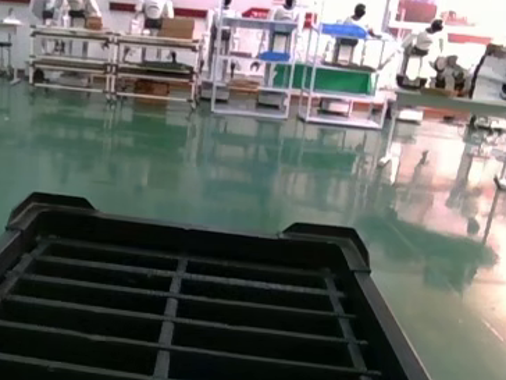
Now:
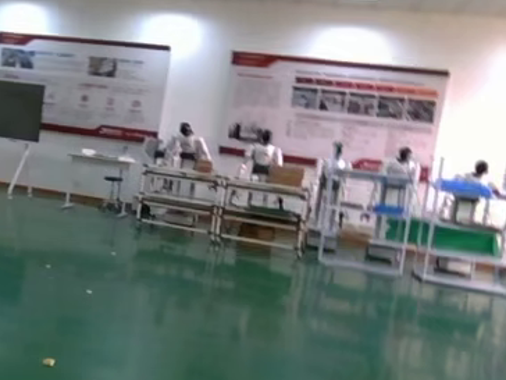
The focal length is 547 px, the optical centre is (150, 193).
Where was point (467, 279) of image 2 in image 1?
[346, 117]
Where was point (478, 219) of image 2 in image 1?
[356, 60]
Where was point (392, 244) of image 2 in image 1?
[279, 89]
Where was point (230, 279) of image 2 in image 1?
[128, 135]
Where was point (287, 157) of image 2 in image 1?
[177, 10]
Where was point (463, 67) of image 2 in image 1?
out of view
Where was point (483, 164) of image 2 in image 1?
[361, 7]
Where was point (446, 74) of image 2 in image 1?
out of view
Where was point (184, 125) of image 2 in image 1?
out of view
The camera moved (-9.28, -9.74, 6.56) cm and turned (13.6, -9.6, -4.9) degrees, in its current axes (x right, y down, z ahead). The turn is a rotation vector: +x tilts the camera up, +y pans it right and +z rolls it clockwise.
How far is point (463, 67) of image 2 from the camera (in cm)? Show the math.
Match in image 1: out of view, so can't triangulate
Depth by eye ≈ 639.4 cm
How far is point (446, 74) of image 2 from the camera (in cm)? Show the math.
Match in image 1: out of view, so can't triangulate
Depth by eye ≈ 643.5 cm
